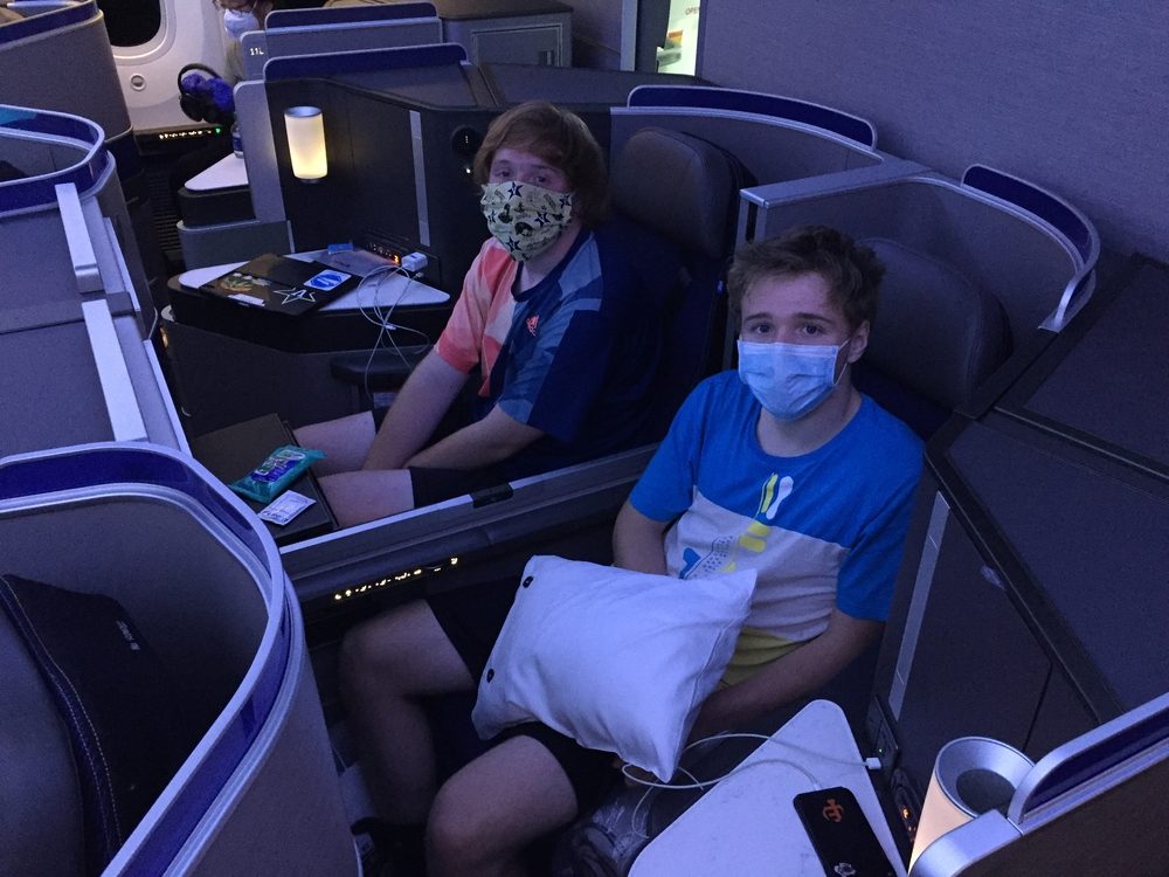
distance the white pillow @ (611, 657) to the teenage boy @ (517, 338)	2.5 feet.
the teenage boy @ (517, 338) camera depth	8.1 feet.
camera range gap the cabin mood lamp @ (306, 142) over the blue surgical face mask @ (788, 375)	3.3 feet.
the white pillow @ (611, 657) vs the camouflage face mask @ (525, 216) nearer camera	The white pillow.
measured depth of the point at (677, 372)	8.4 feet.
